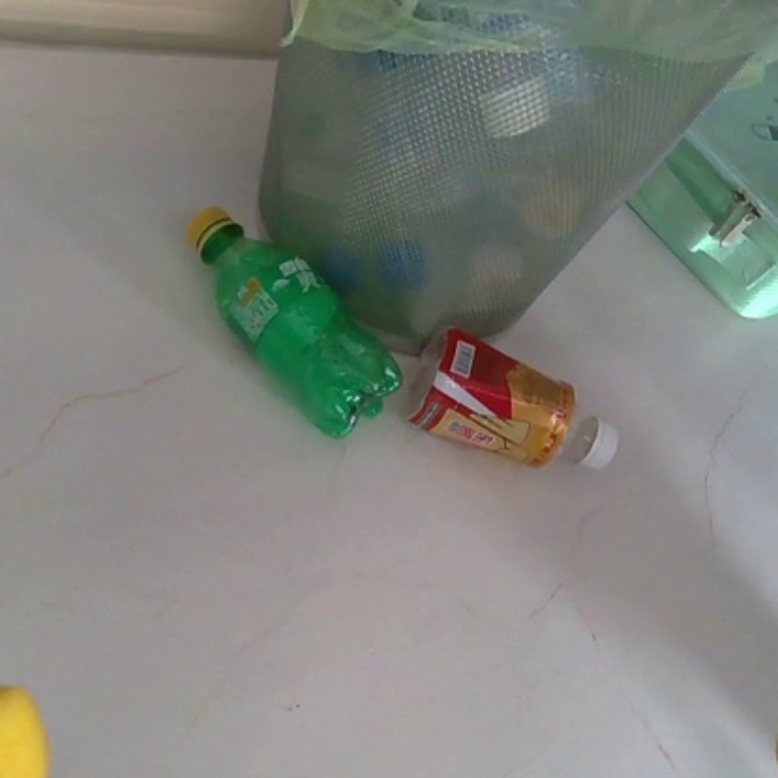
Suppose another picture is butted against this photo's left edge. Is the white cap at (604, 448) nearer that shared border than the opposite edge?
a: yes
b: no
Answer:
b
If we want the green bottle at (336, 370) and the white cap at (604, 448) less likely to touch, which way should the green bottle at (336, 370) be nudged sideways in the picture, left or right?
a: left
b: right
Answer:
a
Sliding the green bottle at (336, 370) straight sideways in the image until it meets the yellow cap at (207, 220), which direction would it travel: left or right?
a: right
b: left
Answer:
b
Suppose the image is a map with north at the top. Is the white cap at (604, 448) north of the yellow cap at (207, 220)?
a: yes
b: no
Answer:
b
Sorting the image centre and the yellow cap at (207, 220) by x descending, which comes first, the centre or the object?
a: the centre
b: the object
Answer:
a
